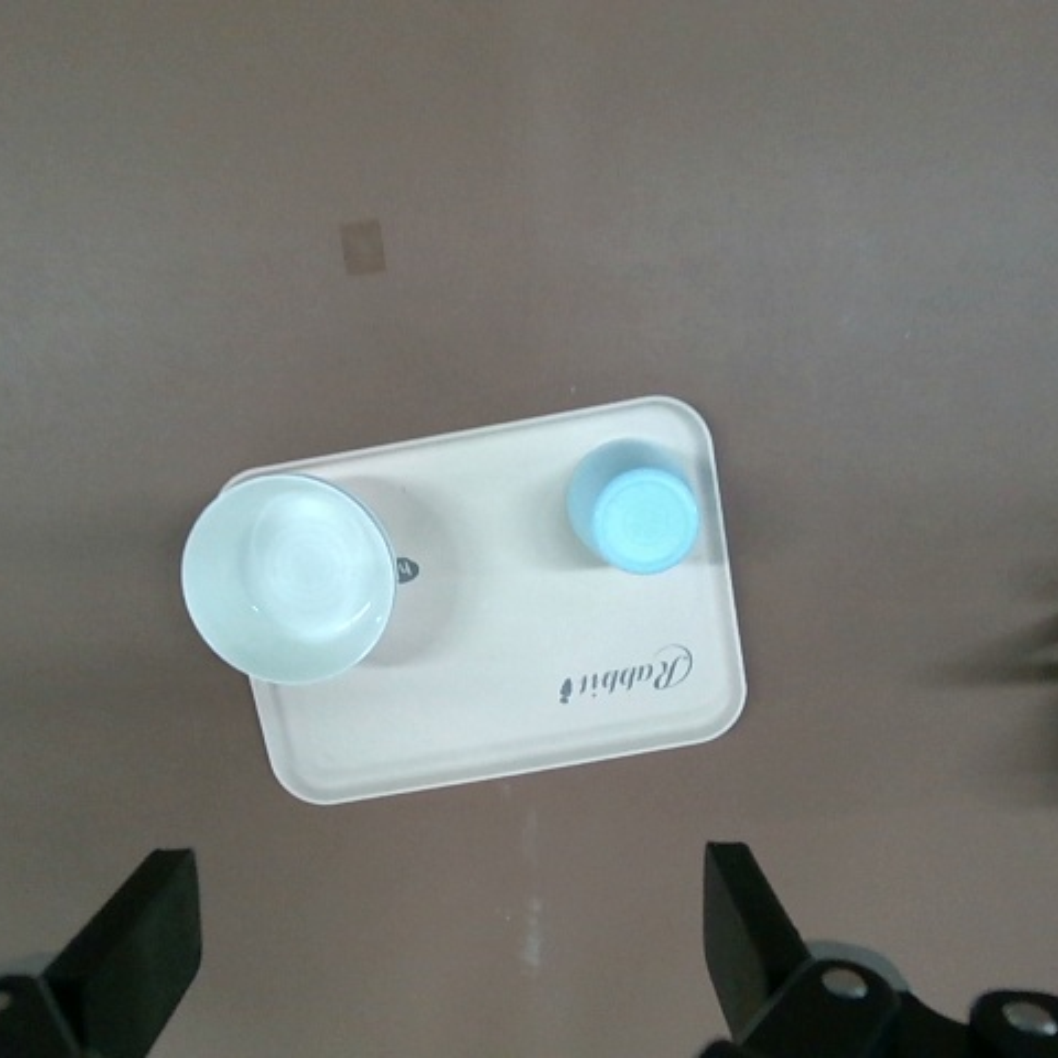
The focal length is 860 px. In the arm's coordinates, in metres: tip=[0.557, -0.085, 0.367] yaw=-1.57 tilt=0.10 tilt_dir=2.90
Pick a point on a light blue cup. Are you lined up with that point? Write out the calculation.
Light blue cup: pixel (631, 508)
Where the gripper would land: (506, 528)
Gap right in the image ≈ 0.064 m
Gap up in the image ≈ 0.028 m
Image right, in the arm's axes = (cos(yaw), sin(yaw)) = (cos(-1.57), sin(-1.57)) = (0.001, -1.000)
Image up, in the arm's axes = (-sin(yaw), cos(yaw)) = (1.000, 0.001)
Move = gap right × image right + gap up × image up = 0.064 × (0.001, -1.000) + 0.028 × (1.000, 0.001) = (0.028, -0.064) m
Goal = tip + move = (0.557, -0.085) + (0.028, -0.064) = (0.585, -0.149) m
Length of the move = √(0.028² + (-0.064)²) = 0.070 m
Lined up (within 0.02 m)? 0.070 ≥ 0.02, so no
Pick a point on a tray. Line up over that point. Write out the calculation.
Tray: pixel (530, 655)
Where the gripper would land: (506, 528)
Gap right in the image ≈ 0.013 m
Gap up in the image ≈ -0.081 m
Image right, in the arm's axes = (cos(yaw), sin(yaw)) = (cos(-1.57), sin(-1.57)) = (0.001, -1.000)
Image up, in the arm's axes = (-sin(yaw), cos(yaw)) = (1.000, 0.001)
Move = gap right × image right + gap up × image up = 0.013 × (0.001, -1.000) + (-0.081) × (1.000, 0.001) = (-0.081, -0.013) m
Goal = tip + move = (0.557, -0.085) + (-0.081, -0.013) = (0.476, -0.098) m
Length of the move = √((-0.081)² + (-0.013)²) = 0.082 m
Lined up before moving (within 0.02 m)? 0.082 ≥ 0.02, so no
